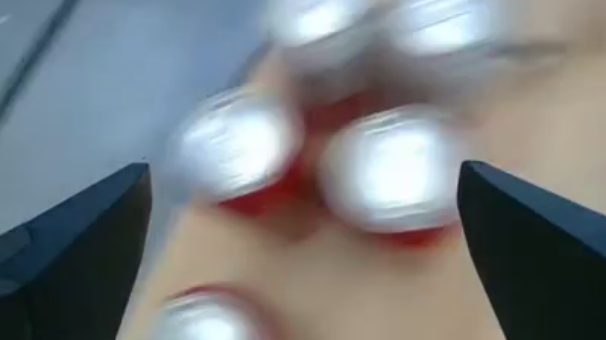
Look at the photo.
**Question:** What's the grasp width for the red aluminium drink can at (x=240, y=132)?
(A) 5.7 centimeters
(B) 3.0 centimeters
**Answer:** (A) 5.7 centimeters

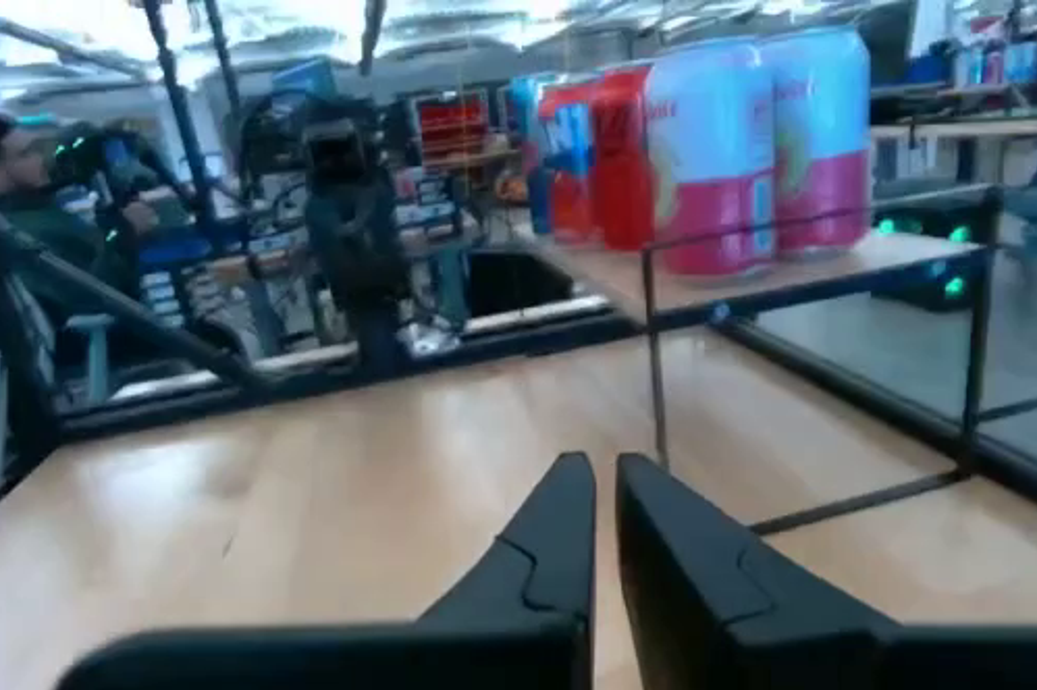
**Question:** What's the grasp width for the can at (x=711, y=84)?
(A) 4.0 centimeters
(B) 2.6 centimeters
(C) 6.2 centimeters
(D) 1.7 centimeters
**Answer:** (C) 6.2 centimeters

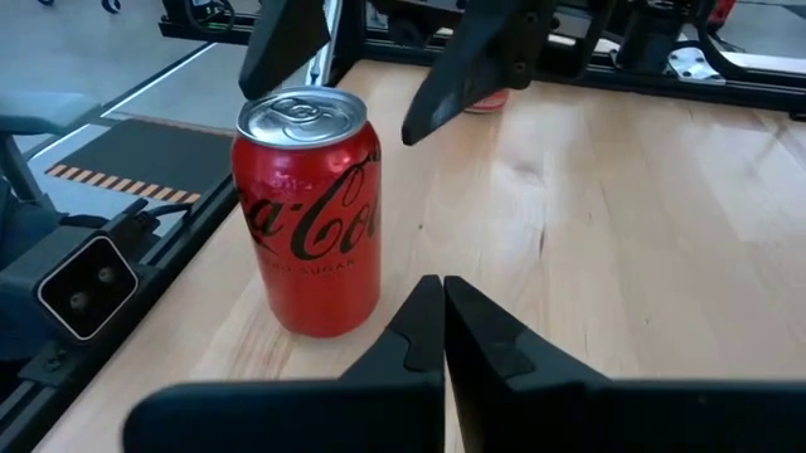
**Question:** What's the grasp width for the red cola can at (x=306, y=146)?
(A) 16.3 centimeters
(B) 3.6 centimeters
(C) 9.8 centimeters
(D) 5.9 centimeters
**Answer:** (D) 5.9 centimeters

